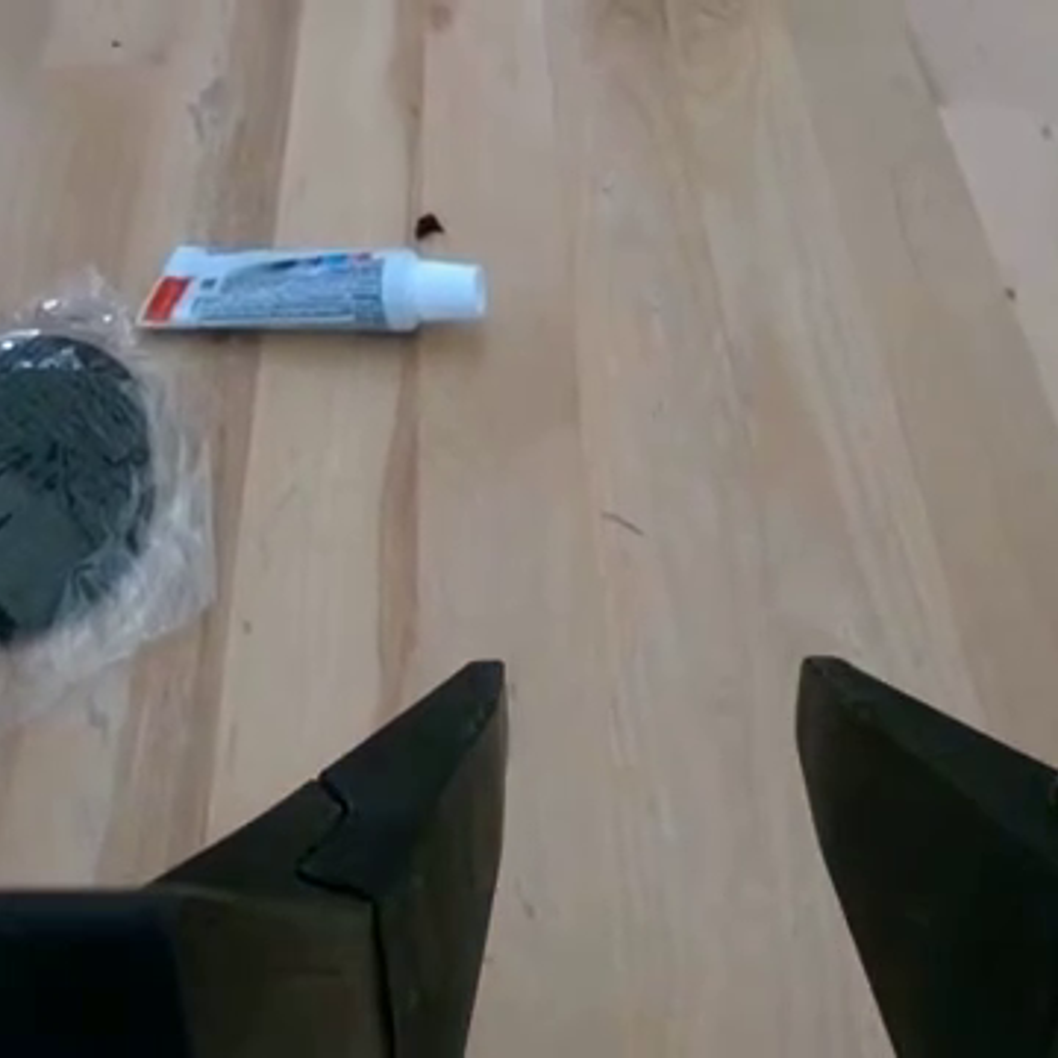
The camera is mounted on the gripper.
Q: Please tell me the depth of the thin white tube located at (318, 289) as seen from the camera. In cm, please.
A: 27.5 cm from the camera.
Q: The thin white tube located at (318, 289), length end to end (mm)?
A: Somewhere around 104 mm.
